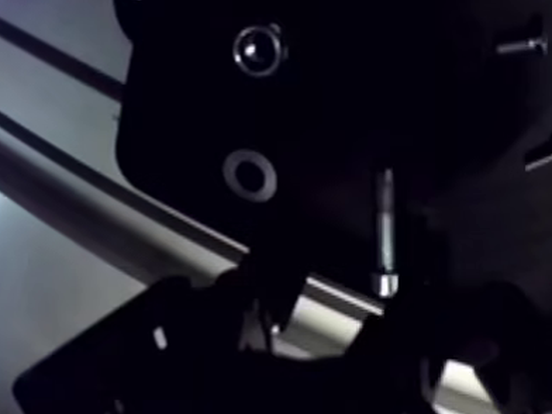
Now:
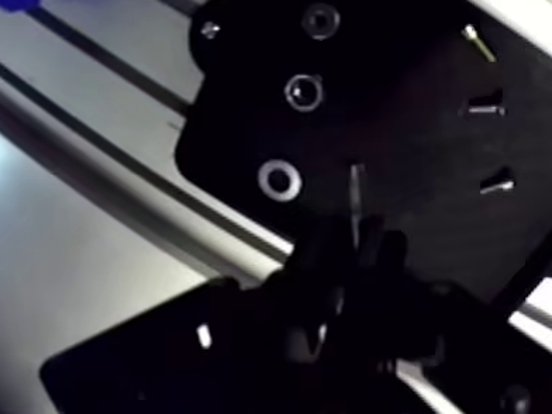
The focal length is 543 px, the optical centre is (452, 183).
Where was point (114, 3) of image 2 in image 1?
out of view
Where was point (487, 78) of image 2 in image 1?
[519, 1]
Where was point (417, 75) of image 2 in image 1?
[415, 6]
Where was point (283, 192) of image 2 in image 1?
[258, 191]
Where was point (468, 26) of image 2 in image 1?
out of view
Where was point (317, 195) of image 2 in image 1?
[299, 191]
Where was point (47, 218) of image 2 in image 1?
[9, 245]
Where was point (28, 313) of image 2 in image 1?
[18, 349]
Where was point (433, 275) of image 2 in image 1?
[470, 285]
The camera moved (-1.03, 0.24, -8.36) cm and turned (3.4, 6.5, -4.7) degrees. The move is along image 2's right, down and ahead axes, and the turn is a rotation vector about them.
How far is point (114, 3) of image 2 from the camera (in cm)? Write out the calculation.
Same point in image 1: out of view, so can't triangulate
Depth: about 23.7 cm
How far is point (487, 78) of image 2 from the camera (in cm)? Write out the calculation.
Same point in image 1: (519, 1)
Lens distortion: too large to triangulate
Depth: about 25.2 cm
